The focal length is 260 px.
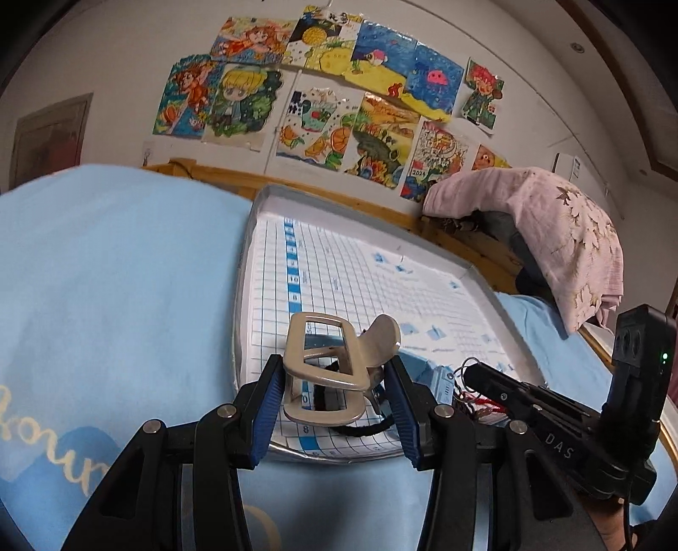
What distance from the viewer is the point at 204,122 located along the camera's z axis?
75.3 centimetres

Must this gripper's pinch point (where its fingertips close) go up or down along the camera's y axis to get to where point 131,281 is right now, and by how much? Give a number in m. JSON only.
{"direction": "up", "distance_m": 0.043}

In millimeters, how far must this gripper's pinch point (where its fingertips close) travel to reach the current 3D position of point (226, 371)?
61

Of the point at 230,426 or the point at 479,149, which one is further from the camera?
the point at 479,149

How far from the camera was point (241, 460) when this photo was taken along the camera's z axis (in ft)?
0.208

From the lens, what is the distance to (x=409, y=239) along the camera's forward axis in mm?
342

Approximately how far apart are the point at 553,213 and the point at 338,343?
0.637 m

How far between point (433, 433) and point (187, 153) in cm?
113.2

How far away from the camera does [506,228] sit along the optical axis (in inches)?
23.44

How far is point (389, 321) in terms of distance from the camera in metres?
0.114

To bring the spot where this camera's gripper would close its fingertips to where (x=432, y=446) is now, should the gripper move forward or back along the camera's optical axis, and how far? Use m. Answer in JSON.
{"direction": "back", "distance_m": 0.064}

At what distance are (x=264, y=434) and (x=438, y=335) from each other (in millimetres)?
217

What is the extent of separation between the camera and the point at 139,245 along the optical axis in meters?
0.135

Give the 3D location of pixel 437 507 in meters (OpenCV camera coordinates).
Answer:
(0.023, 0.048, 0.041)

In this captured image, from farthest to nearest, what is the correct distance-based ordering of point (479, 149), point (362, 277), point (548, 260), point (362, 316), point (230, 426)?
point (479, 149) > point (548, 260) > point (362, 277) > point (362, 316) > point (230, 426)

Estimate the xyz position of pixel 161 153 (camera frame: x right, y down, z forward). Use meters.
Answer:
(-0.708, -0.579, 0.771)

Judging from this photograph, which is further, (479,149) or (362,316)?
(479,149)

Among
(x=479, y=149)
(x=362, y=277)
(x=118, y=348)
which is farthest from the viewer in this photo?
(x=479, y=149)

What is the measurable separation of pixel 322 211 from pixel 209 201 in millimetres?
128

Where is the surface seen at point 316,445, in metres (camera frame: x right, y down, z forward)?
(-0.010, 0.083, 0.127)

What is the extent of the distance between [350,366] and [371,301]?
134 millimetres

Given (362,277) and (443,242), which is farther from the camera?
(443,242)

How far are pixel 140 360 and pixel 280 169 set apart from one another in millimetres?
970

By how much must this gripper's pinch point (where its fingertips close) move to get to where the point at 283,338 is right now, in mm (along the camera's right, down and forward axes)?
(-34, -6, 37)

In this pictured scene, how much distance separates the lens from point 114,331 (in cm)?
9.9

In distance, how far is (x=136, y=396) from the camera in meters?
0.091

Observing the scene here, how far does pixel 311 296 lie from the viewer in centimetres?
20.6
